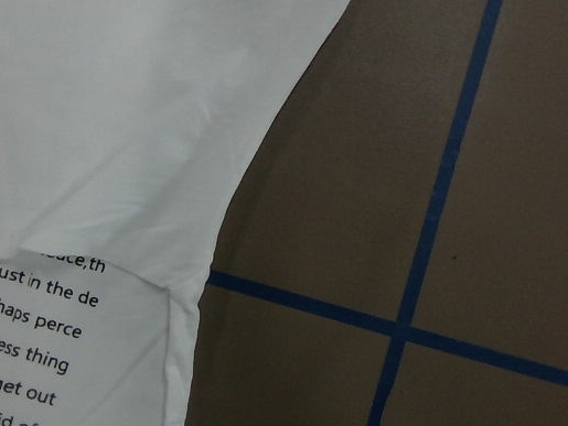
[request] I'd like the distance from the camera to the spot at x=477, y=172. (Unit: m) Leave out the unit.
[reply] 0.340
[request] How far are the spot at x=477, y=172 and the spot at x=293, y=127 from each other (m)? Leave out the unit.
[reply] 0.126
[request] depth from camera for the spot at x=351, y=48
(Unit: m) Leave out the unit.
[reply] 0.349
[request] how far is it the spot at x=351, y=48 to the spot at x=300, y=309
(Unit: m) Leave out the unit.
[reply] 0.179
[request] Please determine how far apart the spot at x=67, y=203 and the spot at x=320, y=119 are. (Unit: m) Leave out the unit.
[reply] 0.176
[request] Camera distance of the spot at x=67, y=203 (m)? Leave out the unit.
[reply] 0.338
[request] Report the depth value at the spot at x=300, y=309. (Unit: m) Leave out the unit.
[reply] 0.335
